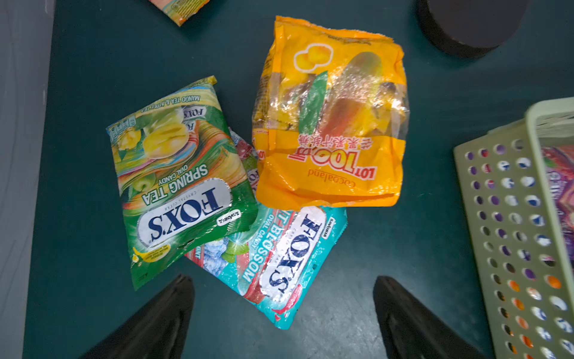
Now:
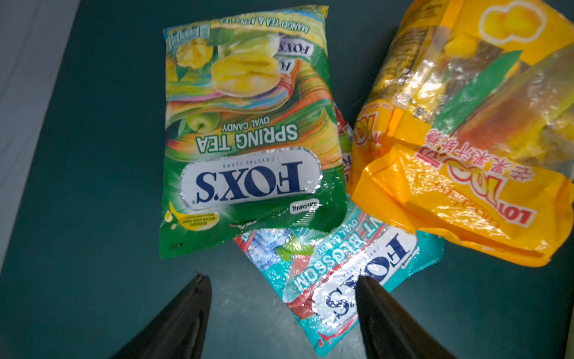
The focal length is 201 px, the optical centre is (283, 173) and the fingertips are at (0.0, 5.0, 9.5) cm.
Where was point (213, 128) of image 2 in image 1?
[152, 185]
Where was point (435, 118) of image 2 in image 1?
[299, 127]
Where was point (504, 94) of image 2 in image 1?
[334, 97]
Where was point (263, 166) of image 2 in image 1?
[190, 199]
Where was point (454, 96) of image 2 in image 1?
[302, 109]
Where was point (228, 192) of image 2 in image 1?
[171, 226]
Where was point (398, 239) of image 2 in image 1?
[309, 218]
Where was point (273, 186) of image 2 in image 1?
[200, 211]
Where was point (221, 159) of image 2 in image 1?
[162, 205]
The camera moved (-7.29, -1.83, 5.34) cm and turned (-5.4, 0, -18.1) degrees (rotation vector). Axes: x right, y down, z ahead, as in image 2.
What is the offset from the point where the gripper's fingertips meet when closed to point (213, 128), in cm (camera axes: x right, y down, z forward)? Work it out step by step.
Match in image 1: (152, 185)
Lens distortion: small
With the camera's turn undone = (152, 185) rotated by (5.4, 0, 18.1) degrees = (157, 125)
Shift in x = 157 - 213 = -56 px
Pixels from centre = 157 - 283 = -126 px
Depth = (focal length * move right - pixels from centre * move ahead) / shift = (201 * (-7.29) - (-126) * 5.34) / (-56) = (-1465.29 - (-672.84)) / (-56) = -792.45 / (-56) = 14.2 cm
Right of the camera ~ -5.0 cm
Down from the camera ~ -3.0 cm
From the fingertips = (right, down, depth) - fingertips = (-5.0, -3.0, 14.2) - (0.0, 5.0, 9.5) = (-5.0, -8.0, 4.7) cm
Would the fingertips close on that exact spot? no
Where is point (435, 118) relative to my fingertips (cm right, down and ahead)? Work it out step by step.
Match in image 1: (299, 127)
Lens distortion: small
With the camera's turn undone = (299, 127) rotated by (5.4, 0, 18.1) degrees = (316, 114)
Shift in x = 316 - 435 = -119 px
Pixels from centre = 316 - 283 = 33 px
Depth = (focal length * move right - pixels from centre * move ahead) / shift = (201 * (-7.29) - 33 * 5.34) / (-119) = (-1465.29 - 176.22) / (-119) = -1641.51 / (-119) = 13.8 cm
Right of the camera ~ 10.5 cm
Down from the camera ~ -3.6 cm
From the fingertips = (right, down, depth) - fingertips = (10.5, -3.6, 13.8) - (0.0, 5.0, 9.5) = (10.5, -8.6, 4.3) cm
Would the fingertips close on that exact spot? no
